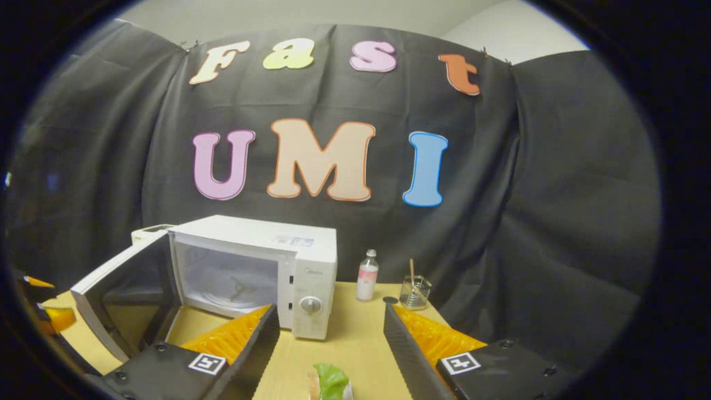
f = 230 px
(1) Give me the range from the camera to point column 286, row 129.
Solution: 74.5 cm
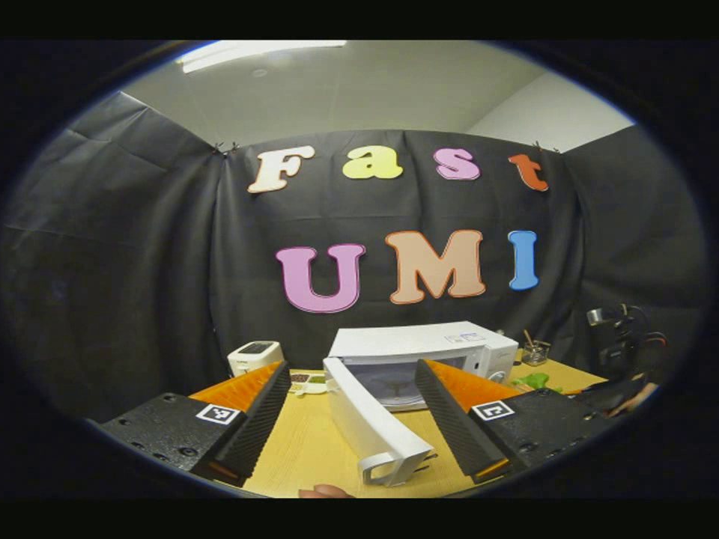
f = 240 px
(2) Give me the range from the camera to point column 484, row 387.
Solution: 9.3 cm
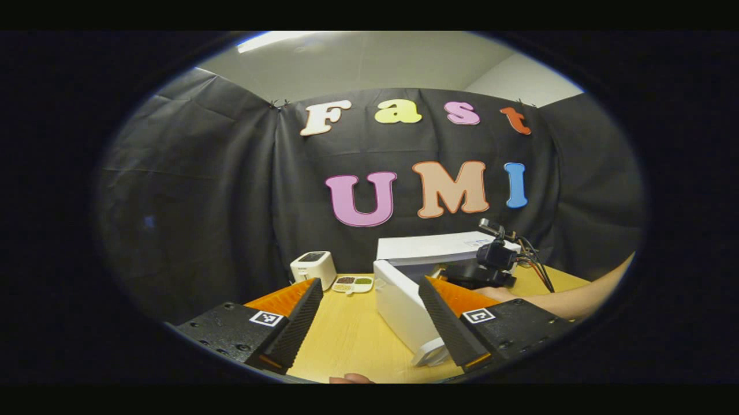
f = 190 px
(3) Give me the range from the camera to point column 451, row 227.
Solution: 77.6 cm
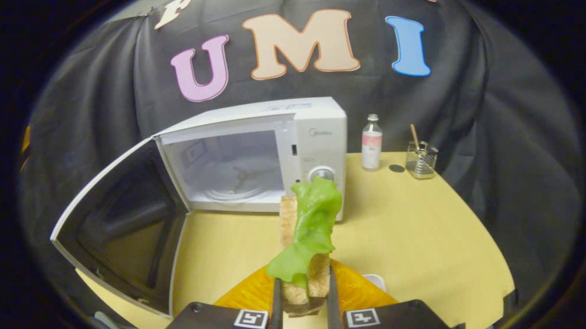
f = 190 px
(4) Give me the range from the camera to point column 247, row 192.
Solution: 44.1 cm
